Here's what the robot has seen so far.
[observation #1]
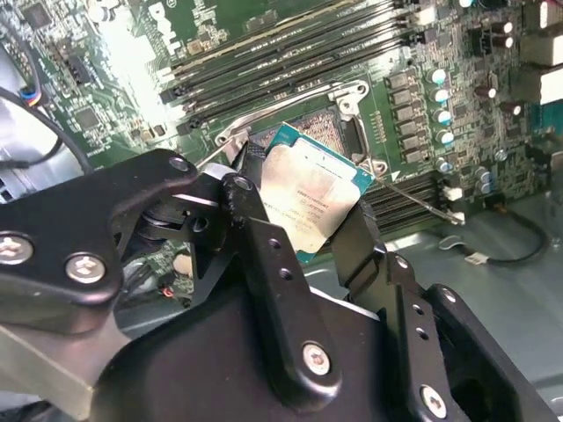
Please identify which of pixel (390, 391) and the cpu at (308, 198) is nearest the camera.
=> pixel (390, 391)
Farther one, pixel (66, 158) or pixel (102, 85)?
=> pixel (66, 158)
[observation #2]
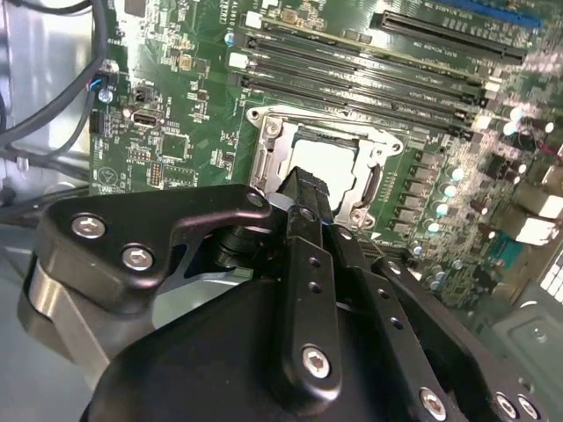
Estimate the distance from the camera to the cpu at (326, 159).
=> 223mm
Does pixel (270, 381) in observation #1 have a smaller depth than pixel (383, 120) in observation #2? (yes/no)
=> yes
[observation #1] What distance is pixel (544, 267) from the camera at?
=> 207mm
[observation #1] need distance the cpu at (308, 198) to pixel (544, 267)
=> 164mm
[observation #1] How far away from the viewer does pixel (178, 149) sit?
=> 233mm
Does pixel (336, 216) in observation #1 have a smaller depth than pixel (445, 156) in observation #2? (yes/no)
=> yes
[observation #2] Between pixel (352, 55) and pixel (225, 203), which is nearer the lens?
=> pixel (225, 203)
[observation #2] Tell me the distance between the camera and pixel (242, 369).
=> 64mm
